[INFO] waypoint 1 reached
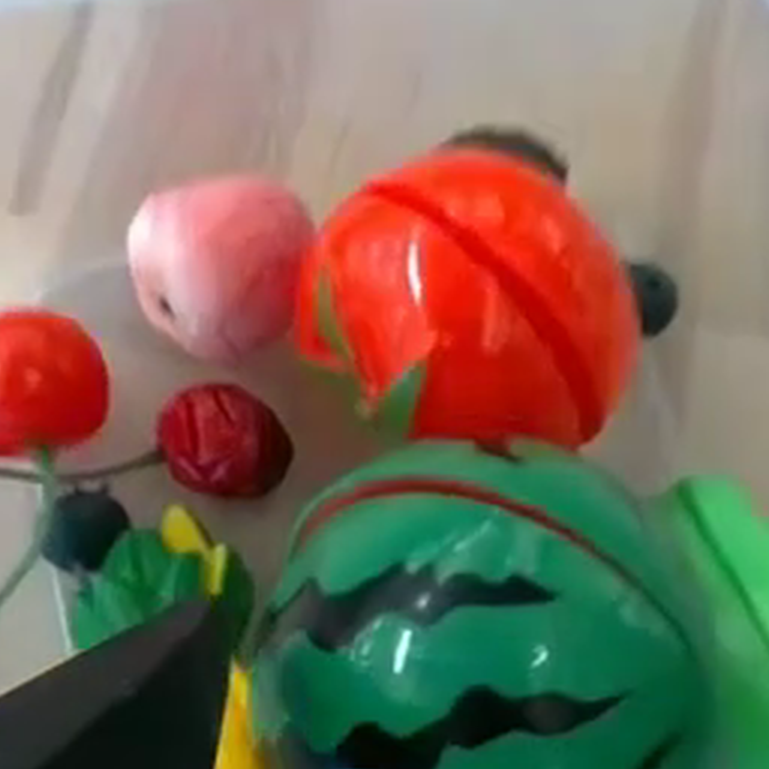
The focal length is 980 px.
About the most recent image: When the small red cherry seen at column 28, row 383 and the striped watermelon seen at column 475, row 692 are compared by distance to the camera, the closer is the striped watermelon.
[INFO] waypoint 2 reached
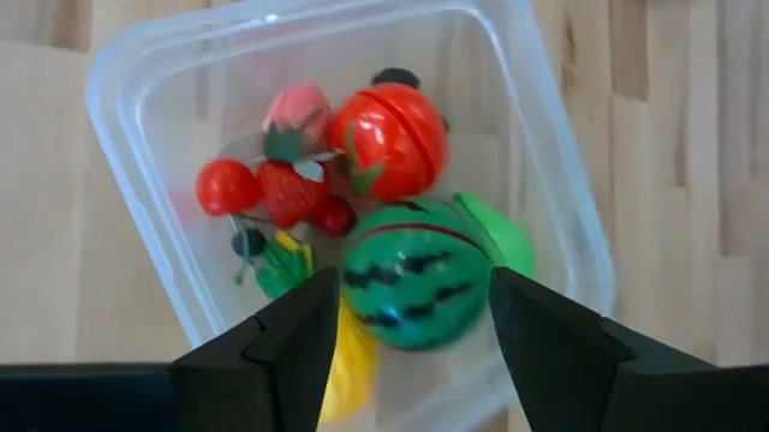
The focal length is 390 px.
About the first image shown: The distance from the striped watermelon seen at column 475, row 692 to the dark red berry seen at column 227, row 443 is 8.0 centimetres.
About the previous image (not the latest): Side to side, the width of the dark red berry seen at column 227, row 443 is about 2.4 centimetres.
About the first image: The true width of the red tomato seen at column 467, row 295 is 5.5 centimetres.
